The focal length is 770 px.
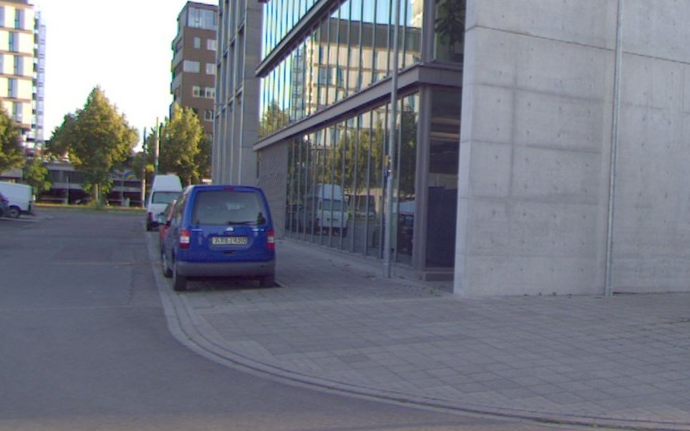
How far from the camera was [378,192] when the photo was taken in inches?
708

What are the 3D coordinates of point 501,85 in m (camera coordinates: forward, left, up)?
(12.70, -2.61, 2.07)

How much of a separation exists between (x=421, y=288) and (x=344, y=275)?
7.97 ft

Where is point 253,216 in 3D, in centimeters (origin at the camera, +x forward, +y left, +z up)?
(1373, 155, -2)

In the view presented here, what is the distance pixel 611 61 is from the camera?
1309 cm

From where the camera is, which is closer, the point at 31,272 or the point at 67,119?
the point at 31,272

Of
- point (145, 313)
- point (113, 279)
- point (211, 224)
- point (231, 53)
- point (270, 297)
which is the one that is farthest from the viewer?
point (231, 53)

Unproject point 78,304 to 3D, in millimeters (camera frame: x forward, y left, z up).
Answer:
(11044, 3595, -1171)

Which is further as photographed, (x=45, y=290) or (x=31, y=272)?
(x=31, y=272)

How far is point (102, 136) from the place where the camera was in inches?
3092

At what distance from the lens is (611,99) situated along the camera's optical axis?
43.2 ft

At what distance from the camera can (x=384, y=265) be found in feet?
51.8

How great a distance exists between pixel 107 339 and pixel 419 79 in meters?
9.19

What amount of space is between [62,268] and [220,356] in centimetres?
983

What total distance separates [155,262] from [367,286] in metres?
7.52

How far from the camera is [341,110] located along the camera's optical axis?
21.8m

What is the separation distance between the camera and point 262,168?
3509cm

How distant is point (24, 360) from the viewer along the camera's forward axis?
7.47 m

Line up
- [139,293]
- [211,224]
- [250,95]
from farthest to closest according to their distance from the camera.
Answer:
[250,95] > [211,224] > [139,293]

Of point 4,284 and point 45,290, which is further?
point 4,284

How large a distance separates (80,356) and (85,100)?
72.8 metres

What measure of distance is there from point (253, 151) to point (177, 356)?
3045 cm

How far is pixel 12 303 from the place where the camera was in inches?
437
